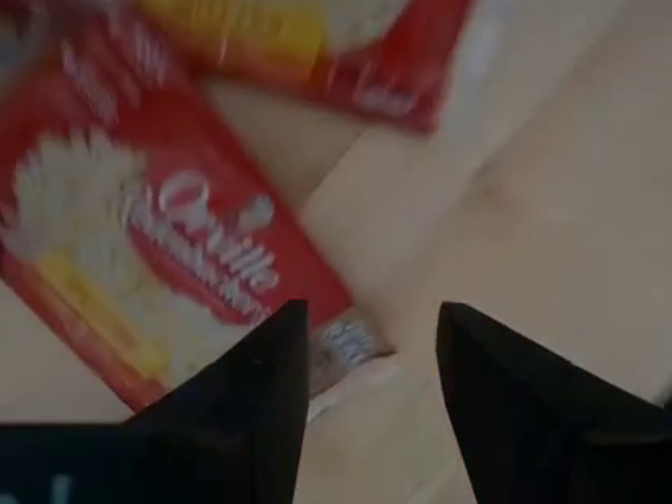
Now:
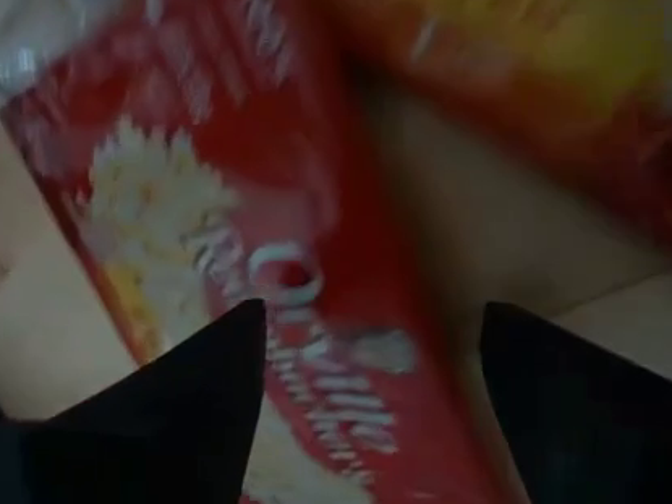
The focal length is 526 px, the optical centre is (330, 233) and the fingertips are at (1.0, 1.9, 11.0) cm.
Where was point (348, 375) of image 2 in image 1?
[240, 243]
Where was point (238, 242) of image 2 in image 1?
[149, 190]
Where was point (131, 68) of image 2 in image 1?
[51, 103]
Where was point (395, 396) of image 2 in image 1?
[269, 240]
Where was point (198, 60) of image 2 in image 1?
[104, 86]
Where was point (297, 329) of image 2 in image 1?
[201, 230]
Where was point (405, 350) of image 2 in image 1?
[267, 205]
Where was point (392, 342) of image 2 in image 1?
[259, 204]
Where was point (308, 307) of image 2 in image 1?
[204, 210]
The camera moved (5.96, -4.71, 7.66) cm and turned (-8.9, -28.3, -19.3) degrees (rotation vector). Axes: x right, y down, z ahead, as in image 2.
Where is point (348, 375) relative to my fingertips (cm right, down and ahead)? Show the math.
Match in image 1: (240, 243)
Lens distortion: small
Without the rotation = (240, 243) rotated by (8.9, 28.3, 19.3) degrees = (519, 173)
Disparity in y = 173 - 375 = -202 px
Pixels from centre = 173 - 233 = -60 px
Depth = (focal length · move down - pixels from centre · move ahead) / disparity = (526 · (-4.71) - (-60) · 7.66) / (-202) = (-2477.46 - (-459.6)) / (-202) = -2017.86 / (-202) = 10.0 cm
Right of the camera = (x - centre x) · depth / focal length = (348 - 330) · 10.0 / 526 = 0.3 cm
Down from the camera = (y - centre y) · depth / focal length = (375 - 233) · 10.0 / 526 = 2.7 cm
Offset = (right, down, depth) - fingertips = (0.3, 2.7, 10.0) - (1.0, 1.9, 11.0) = (-0.7, 0.8, -1.0) cm
Between the fingers? yes
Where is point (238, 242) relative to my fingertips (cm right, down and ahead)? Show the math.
Match in image 1: (149, 190)
Lens distortion: small
Without the rotation = (149, 190) rotated by (8.9, 28.3, 19.3) degrees = (449, 95)
Disparity in x = 449 - 238 = 211 px
Pixels from centre = 449 - 330 = 119 px
Depth = (focal length · move right - pixels from centre · move ahead) / disparity = (526 · 5.96 - 119 · 7.66) / 211 = (3134.96 - 911.54) / 211 = 2223.42 / 211 = 10.5 cm
Right of the camera = (x - centre x) · depth / focal length = (238 - 330) · 10.5 / 526 = -1.8 cm
Down from the camera = (y - centre y) · depth / focal length = (242 - 233) · 10.5 / 526 = 0.2 cm
Offset = (right, down, depth) - fingertips = (-1.8, 0.2, 10.5) - (1.0, 1.9, 11.0) = (-2.8, -1.7, -0.5) cm
Between the fingers? maybe
